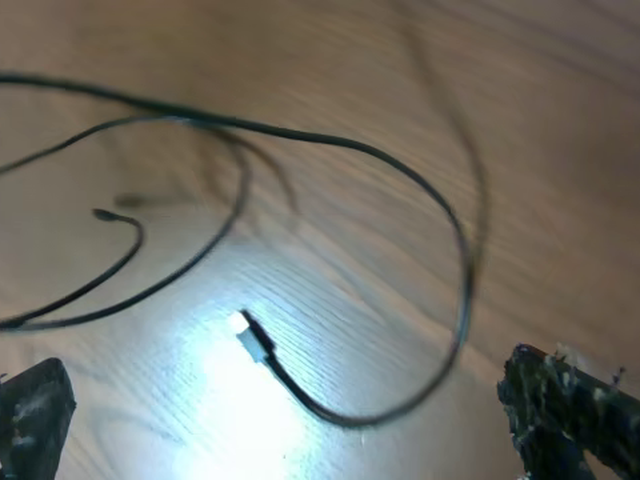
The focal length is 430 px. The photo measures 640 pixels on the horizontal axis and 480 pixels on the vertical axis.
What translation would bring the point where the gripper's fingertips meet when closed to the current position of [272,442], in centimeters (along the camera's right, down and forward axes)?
(-2.7, 12.1, 23.6)

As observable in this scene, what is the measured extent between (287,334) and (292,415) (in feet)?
0.202

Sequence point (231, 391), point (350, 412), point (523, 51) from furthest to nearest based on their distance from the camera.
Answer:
point (231, 391) > point (350, 412) > point (523, 51)

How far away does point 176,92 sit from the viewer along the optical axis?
342 mm

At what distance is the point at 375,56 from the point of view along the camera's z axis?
30.3 cm

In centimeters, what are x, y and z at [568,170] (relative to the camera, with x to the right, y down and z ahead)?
(14.9, -4.2, 27.7)

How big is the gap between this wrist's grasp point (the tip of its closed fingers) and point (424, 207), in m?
0.226

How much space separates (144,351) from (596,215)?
343 mm

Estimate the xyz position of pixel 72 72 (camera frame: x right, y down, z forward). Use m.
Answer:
(-0.224, -0.152, 0.368)

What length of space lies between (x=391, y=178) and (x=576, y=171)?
4.29 inches

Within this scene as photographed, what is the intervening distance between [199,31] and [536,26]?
0.239 metres

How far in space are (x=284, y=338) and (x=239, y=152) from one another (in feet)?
0.478

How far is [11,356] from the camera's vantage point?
0.398 meters

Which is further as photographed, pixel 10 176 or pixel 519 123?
pixel 10 176

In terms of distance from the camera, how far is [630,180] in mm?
270

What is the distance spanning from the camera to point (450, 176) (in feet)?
0.964

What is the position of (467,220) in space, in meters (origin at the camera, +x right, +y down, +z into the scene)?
(0.095, -0.013, 0.292)

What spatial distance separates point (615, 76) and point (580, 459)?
10.24 inches

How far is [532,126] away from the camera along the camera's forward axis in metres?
0.281

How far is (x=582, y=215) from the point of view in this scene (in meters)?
0.276

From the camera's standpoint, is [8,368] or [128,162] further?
[8,368]

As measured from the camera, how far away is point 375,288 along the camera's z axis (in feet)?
1.008

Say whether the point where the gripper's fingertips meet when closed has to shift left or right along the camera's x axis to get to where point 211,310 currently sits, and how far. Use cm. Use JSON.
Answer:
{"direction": "left", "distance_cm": 7.7}

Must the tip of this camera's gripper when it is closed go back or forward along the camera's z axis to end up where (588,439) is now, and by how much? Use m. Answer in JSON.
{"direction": "back", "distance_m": 0.020}

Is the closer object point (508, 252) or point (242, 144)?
point (508, 252)

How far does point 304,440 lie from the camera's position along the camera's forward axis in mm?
323

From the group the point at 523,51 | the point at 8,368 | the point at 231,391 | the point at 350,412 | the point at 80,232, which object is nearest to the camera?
the point at 523,51
